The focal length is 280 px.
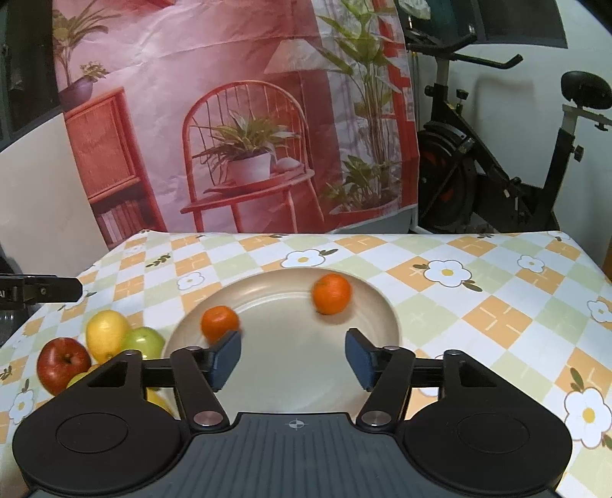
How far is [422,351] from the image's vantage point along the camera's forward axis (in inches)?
8.16

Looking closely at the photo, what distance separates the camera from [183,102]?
0.692 metres

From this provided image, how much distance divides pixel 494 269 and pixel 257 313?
274 mm

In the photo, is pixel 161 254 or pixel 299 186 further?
pixel 299 186

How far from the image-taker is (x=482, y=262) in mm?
289

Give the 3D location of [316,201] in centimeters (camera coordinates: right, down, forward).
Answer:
(8.4, -23.6, 100.8)

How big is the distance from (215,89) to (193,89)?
6.6cm

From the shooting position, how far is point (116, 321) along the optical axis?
23.9 centimetres

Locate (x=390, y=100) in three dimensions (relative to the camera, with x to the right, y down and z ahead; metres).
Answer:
(0.381, -0.651, 0.929)

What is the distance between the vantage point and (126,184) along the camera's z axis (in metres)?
0.722

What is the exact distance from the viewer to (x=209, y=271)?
389 mm

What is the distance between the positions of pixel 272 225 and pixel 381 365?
2.976 ft

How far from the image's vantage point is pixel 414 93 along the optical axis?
987 mm

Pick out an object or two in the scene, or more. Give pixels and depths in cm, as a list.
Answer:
- plate [382, 306]: 23.2 cm

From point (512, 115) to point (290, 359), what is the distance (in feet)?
4.449

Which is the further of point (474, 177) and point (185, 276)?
point (474, 177)

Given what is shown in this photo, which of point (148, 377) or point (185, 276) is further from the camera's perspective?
point (185, 276)

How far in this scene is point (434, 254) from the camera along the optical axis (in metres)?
0.325
